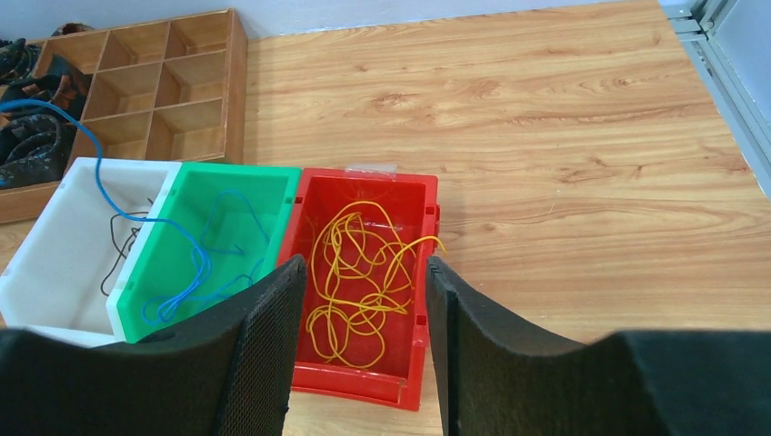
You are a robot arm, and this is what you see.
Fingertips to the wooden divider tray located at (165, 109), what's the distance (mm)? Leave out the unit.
416
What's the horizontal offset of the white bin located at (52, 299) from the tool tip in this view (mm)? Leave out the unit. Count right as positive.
-307
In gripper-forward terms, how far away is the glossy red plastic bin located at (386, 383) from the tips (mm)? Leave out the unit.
10
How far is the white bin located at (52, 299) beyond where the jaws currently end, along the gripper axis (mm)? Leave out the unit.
94
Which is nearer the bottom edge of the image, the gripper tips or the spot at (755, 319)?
the spot at (755, 319)
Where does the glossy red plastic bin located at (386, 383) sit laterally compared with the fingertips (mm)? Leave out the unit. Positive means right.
10
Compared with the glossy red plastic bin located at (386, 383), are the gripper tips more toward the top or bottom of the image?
top
